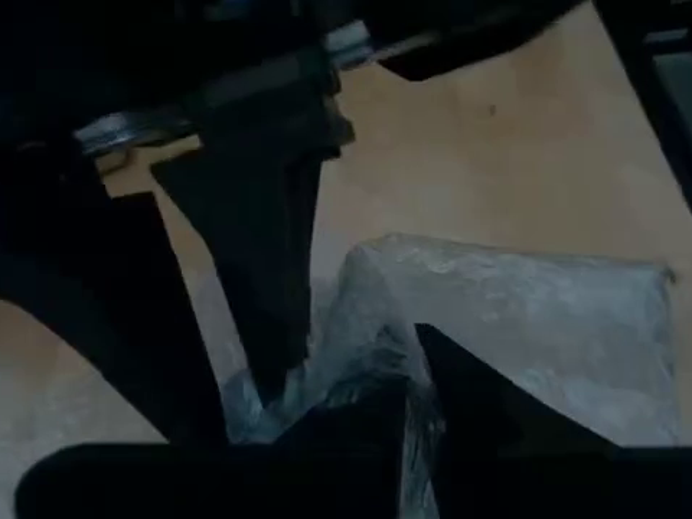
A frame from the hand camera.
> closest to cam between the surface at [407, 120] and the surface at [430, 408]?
The surface at [430, 408].
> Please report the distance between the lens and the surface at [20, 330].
About 0.293 m.
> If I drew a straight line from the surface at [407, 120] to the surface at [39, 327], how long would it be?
About 0.274 m.
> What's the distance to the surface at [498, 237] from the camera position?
About 0.275 m.
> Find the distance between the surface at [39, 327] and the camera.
About 0.292 m.
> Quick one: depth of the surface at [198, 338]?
About 0.126 m.
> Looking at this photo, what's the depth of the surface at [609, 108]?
About 0.309 m.
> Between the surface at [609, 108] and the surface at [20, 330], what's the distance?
About 0.407 m.
